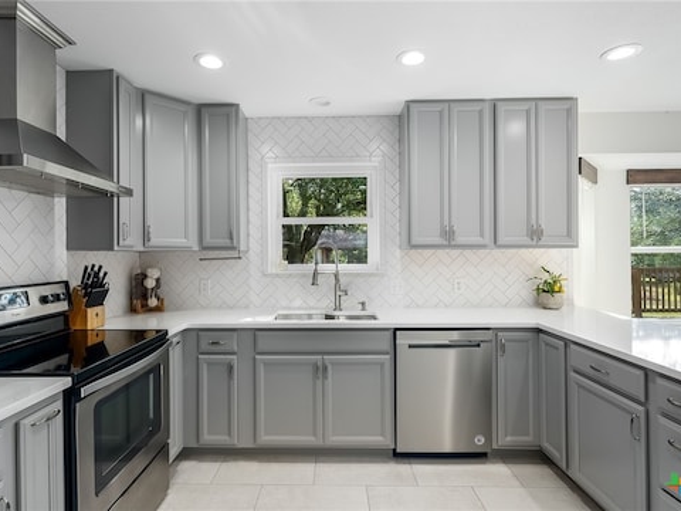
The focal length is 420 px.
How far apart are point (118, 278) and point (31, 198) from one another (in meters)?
0.91

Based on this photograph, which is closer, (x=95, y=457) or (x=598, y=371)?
(x=95, y=457)

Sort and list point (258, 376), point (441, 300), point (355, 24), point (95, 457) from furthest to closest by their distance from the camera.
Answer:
point (441, 300), point (258, 376), point (355, 24), point (95, 457)

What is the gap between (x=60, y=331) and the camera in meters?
2.22

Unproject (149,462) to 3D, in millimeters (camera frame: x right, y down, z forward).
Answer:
(-952, 1027, 2075)

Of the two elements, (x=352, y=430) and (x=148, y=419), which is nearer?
(x=148, y=419)

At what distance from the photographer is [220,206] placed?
3.03 metres

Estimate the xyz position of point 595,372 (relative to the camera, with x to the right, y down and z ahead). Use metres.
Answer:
(1.26, 0.58, 2.16)

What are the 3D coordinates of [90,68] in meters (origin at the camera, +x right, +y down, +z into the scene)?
(-1.46, -1.09, 2.42)

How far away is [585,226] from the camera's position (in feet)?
11.5

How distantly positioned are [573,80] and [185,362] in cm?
300

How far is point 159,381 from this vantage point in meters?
2.22

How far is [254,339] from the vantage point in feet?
8.85

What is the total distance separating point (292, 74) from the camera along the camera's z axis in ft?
8.32

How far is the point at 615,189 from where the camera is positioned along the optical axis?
364 cm

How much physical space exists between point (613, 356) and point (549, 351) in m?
0.59

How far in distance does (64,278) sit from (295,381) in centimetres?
151

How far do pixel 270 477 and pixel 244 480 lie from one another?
15cm

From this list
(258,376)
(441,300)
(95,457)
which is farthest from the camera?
(441,300)

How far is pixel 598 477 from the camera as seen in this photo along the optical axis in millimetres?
2130

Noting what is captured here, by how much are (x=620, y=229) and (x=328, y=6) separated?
3.11 metres

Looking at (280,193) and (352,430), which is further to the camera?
(280,193)

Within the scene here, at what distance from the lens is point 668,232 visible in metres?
3.79
